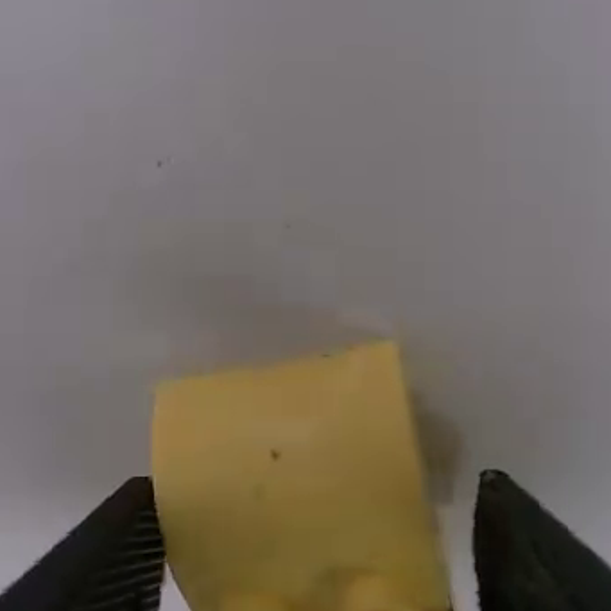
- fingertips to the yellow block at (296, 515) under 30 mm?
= Yes.
